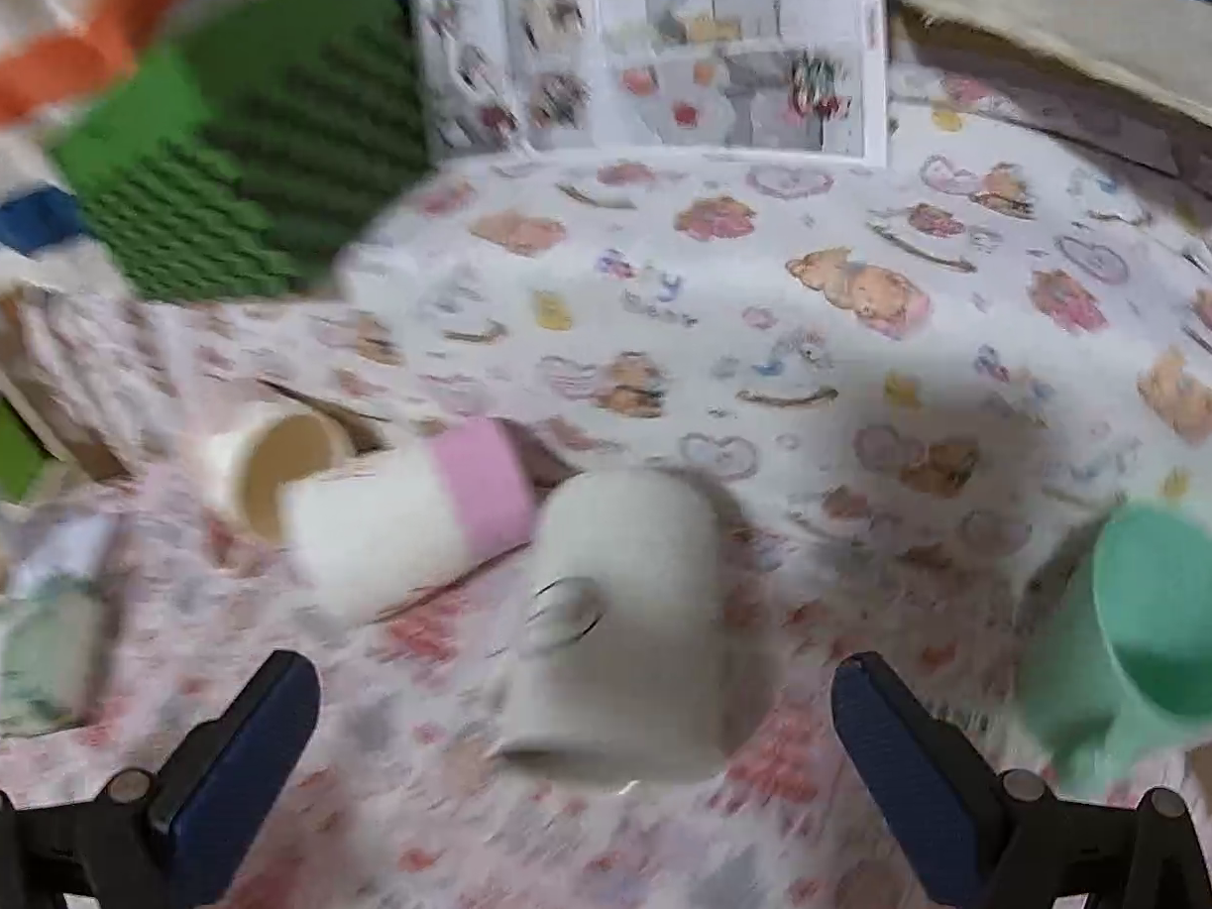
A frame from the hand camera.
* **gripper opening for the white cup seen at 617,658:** 7.0 centimeters
